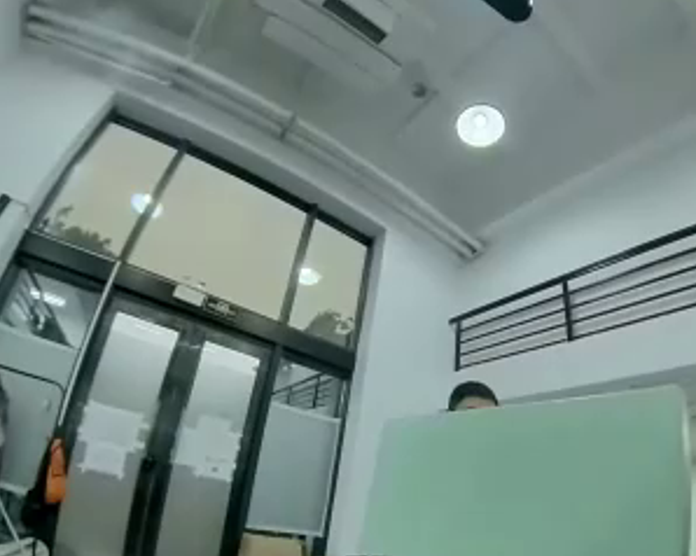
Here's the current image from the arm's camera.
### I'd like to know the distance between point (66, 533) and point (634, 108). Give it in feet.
The estimated distance from point (634, 108) to point (66, 533) is 21.2 feet.

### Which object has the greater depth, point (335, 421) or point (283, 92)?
Of point (335, 421) and point (283, 92), the one sitting further away is point (283, 92).

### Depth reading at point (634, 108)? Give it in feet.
Point (634, 108) appears at a camera distance of 10.5 feet.

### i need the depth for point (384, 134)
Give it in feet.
The photo places point (384, 134) at a depth of 15.0 feet.

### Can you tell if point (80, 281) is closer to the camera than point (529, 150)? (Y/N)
Y

